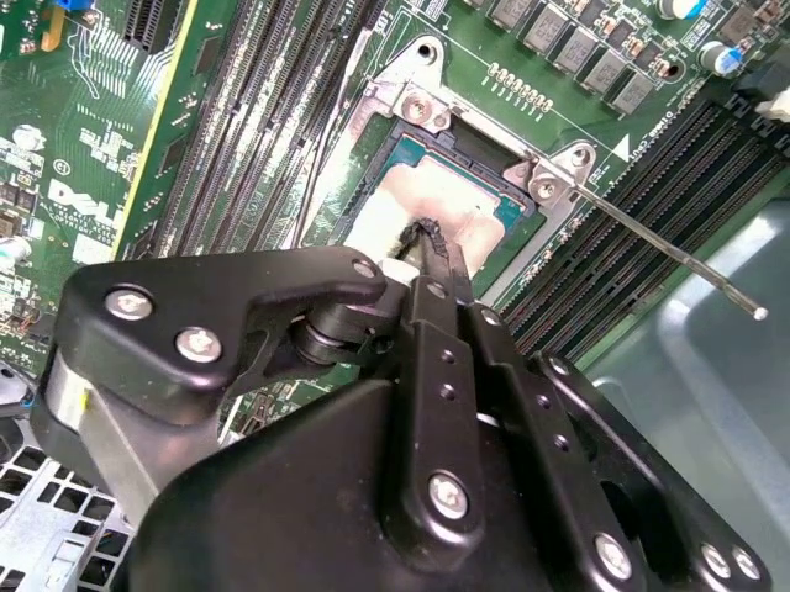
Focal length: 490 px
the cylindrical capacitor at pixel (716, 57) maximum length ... 1 cm
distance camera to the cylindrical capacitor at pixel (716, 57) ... 13 cm
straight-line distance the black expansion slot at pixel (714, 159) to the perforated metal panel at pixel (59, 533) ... 30 cm
